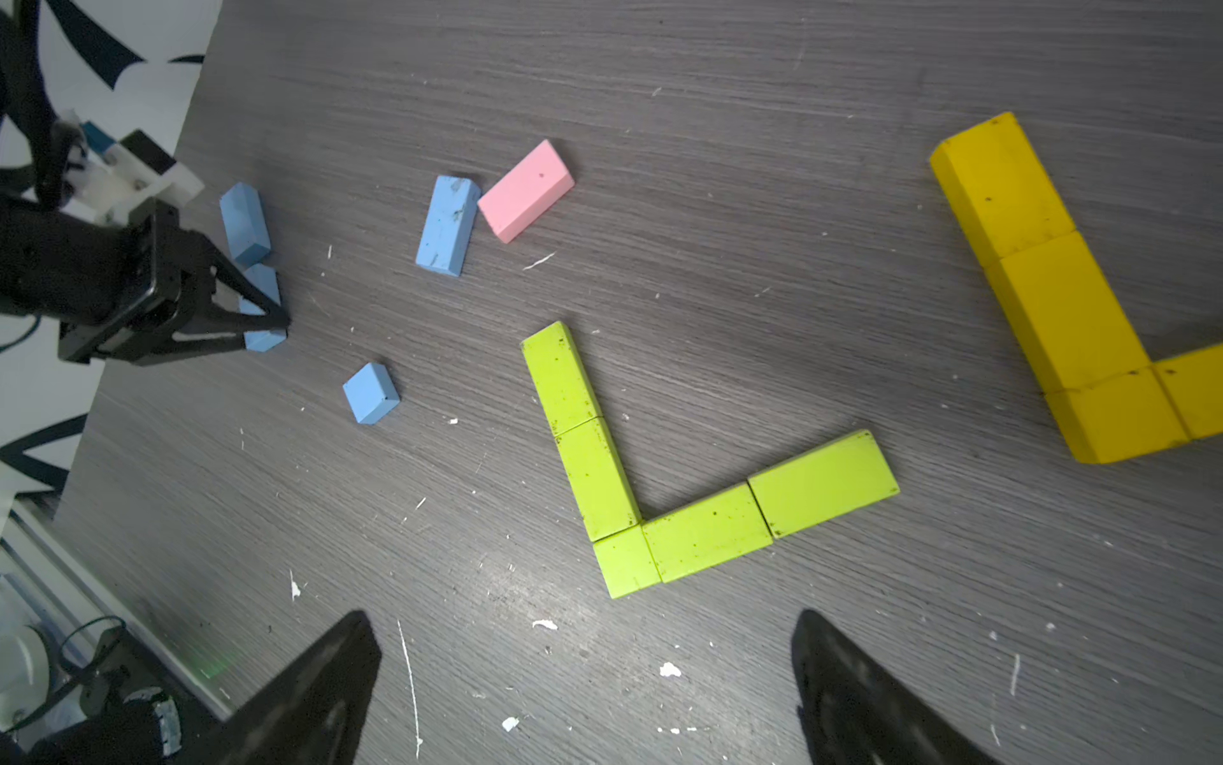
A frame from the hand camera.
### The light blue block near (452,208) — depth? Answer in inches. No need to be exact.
about 12 in

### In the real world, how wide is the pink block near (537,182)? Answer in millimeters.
about 32 mm

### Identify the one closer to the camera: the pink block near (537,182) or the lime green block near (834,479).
the lime green block

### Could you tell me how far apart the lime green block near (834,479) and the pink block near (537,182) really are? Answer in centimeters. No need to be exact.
about 23 cm

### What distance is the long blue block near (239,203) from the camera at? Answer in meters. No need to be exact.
about 0.37 m

